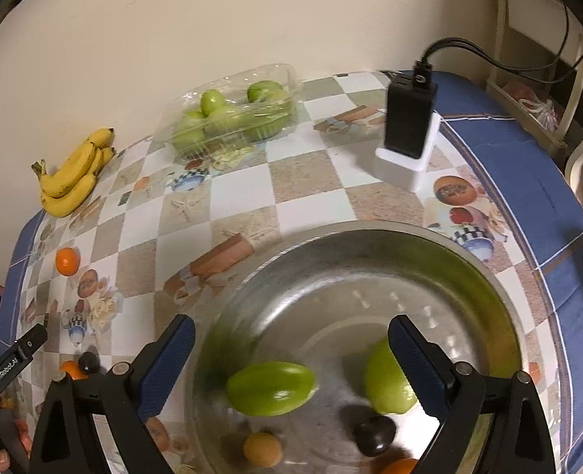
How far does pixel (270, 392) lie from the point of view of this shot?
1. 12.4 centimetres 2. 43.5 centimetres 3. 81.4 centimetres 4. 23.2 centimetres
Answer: 1
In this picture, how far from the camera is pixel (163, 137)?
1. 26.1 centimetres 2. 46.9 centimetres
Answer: 1
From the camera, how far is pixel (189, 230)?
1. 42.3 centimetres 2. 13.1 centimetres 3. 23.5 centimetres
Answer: 3
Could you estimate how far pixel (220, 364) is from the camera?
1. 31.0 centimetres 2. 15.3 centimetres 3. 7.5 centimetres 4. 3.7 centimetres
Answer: 2
